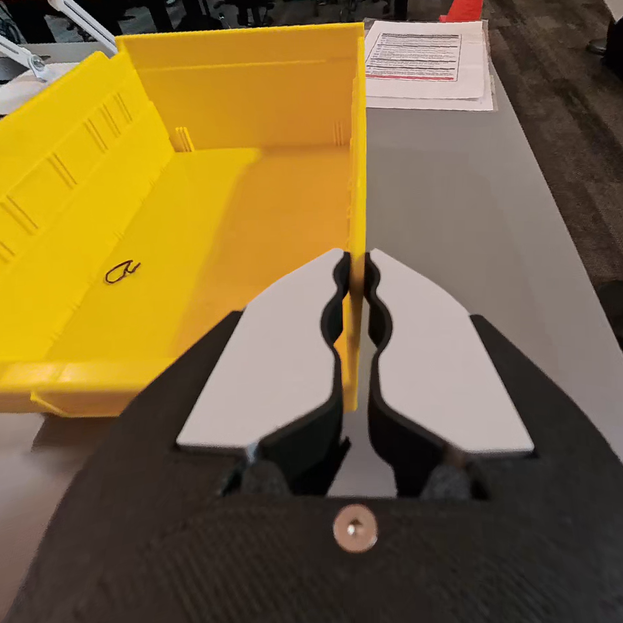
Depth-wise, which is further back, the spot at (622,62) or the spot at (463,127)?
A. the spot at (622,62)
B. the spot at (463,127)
A. the spot at (622,62)
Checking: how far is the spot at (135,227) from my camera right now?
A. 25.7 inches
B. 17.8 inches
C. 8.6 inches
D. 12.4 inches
D. 12.4 inches
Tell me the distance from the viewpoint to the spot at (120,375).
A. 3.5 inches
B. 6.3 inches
B. 6.3 inches
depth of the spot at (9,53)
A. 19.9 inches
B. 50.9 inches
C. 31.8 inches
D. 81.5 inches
A. 19.9 inches
